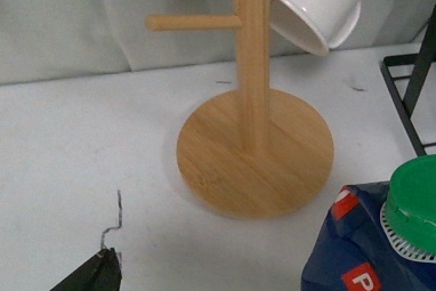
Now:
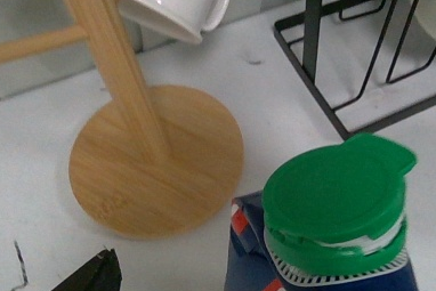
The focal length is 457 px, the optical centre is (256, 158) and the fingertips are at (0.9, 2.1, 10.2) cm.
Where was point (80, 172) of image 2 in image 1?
[186, 146]
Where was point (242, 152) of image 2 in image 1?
[331, 162]
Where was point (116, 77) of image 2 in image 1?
[250, 66]
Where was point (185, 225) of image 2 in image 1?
[267, 213]
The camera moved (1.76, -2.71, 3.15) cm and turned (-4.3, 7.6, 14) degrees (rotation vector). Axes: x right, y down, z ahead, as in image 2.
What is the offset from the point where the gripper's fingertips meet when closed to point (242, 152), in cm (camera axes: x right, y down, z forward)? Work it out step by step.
Match in image 1: (331, 162)
Lens distortion: small
With the camera's turn undone = (331, 162) rotated by (4.3, -7.6, -14) degrees = (265, 117)
Shift in y = 117 - 152 = -35 px
Pixels from centre = 117 - 158 = -41 px
Depth = (focal length * move down - pixels from centre * move ahead) / shift = (457 * (-2.71) - (-41) * 3.15) / (-35) = (-1238.47 - (-129.15)) / (-35) = -1109.32 / (-35) = 31.7 cm
Right of the camera = (x - centre x) * depth / focal length = (242 - 256) * 31.7 / 457 = -1.0 cm
Down from the camera = (y - centre y) * depth / focal length = (152 - 158) * 31.7 / 457 = -0.4 cm
From the fingertips = (right, down, depth) - fingertips = (-1.0, -0.4, 31.7) - (0.9, 2.1, 10.2) = (-1.9, -2.5, 21.5) cm
If I closed now, would that point be between the fingertips? no
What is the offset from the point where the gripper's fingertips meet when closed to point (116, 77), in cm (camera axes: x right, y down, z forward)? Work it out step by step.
Match in image 1: (250, 66)
Lens distortion: small
With the camera's turn undone = (250, 66) rotated by (4.3, -7.6, -14) degrees = (162, 40)
Shift in x = 162 - 116 = 46 px
Pixels from centre = 162 - 256 = -94 px
Depth = (focal length * move right - pixels from centre * move ahead) / shift = (457 * 1.76 - (-94) * 3.15) / 46 = (804.32 - (-296.1)) / 46 = 1100.42 / 46 = 23.9 cm
Right of the camera = (x - centre x) * depth / focal length = (116 - 256) * 23.9 / 457 = -7.3 cm
Down from the camera = (y - centre y) * depth / focal length = (77 - 158) * 23.9 / 457 = -4.2 cm
From the fingertips = (right, down, depth) - fingertips = (-7.3, -4.2, 23.9) - (0.9, 2.1, 10.2) = (-8.2, -6.3, 13.7) cm
If I closed now, would that point be between the fingertips? no
